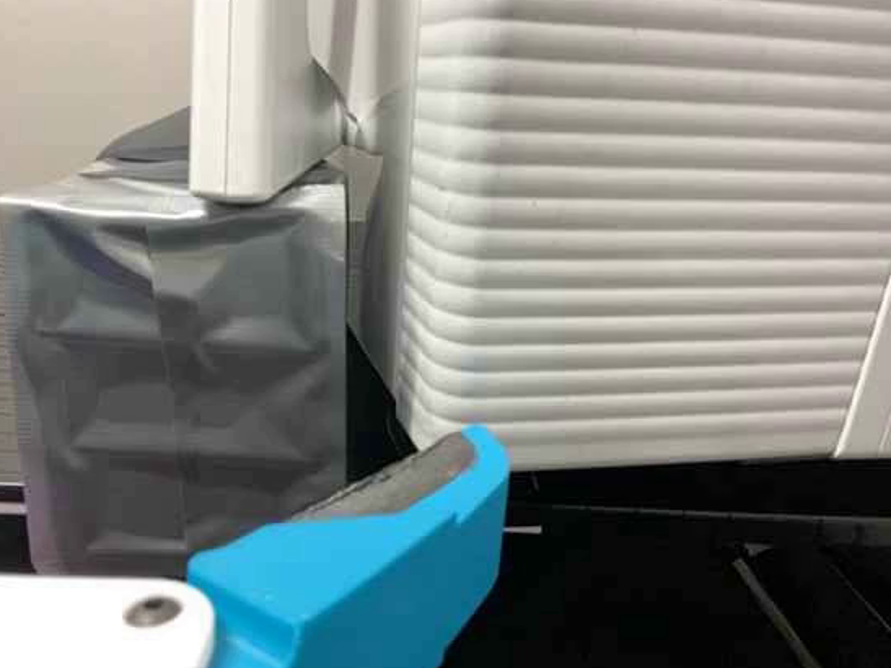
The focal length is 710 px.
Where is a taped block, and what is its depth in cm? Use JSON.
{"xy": [173, 386], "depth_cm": 21.1}
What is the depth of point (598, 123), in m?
0.167
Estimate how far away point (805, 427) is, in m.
0.207
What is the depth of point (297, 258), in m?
0.193
